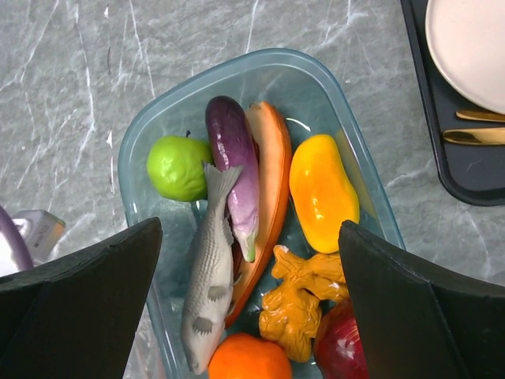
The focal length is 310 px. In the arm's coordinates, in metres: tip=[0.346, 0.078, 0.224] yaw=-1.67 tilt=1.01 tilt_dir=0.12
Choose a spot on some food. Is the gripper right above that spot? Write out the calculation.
Food: pixel (325, 197)
Where the gripper would land: (309, 221)
Offset right in the image ≈ 0.017 m
Offset up in the image ≈ 0.024 m
Image right, in the arm's axes = (cos(yaw), sin(yaw)) = (cos(-1.67), sin(-1.67)) = (-0.099, -0.995)
Image up, in the arm's axes = (-sin(yaw), cos(yaw)) = (0.995, -0.099)
Move = offset right × image right + offset up × image up = 0.017 × (-0.099, -0.995) + 0.024 × (0.995, -0.099) = (0.022, -0.019) m
New position = tip + move = (0.346, 0.078) + (0.022, -0.019) = (0.368, 0.059) m
Length of the move = √(0.022² + (-0.019)²) = 0.029 m
Lined up (within 0.02 m)? 0.029 ≥ 0.02, so no
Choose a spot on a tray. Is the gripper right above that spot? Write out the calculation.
Tray: pixel (470, 171)
Where the gripper would land: (309, 221)
Offset right in the image ≈ 0.153 m
Offset up in the image ≈ 0.049 m
Image right, in the arm's axes = (cos(yaw), sin(yaw)) = (cos(-1.67), sin(-1.67)) = (-0.099, -0.995)
Image up, in the arm's axes = (-sin(yaw), cos(yaw)) = (0.995, -0.099)
Move = offset right × image right + offset up × image up = 0.153 × (-0.099, -0.995) + 0.049 × (0.995, -0.099) = (0.034, -0.157) m
New position = tip + move = (0.346, 0.078) + (0.034, -0.157) = (0.380, -0.079) m
Length of the move = √(0.034² + (-0.157)²) = 0.161 m
Lined up (within 0.02 m)? 0.161 ≥ 0.02, so no
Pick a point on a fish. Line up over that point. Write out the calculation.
Fish: pixel (207, 305)
Where the gripper would land: (309, 221)
Offset right in the image ≈ -0.095 m
Offset up in the image ≈ -0.081 m
Image right, in the arm's axes = (cos(yaw), sin(yaw)) = (cos(-1.67), sin(-1.67)) = (-0.099, -0.995)
Image up, in the arm's axes = (-sin(yaw), cos(yaw)) = (0.995, -0.099)
Move = offset right × image right + offset up × image up = -0.095 × (-0.099, -0.995) + (-0.081) × (0.995, -0.099) = (-0.071, 0.103) m
New position = tip + move = (0.346, 0.078) + (-0.071, 0.103) = (0.275, 0.181) m
Length of the move = √((-0.071)² + 0.103²) = 0.125 m
Lined up before moving (within 0.02 m)? 0.125 ≥ 0.02, so no
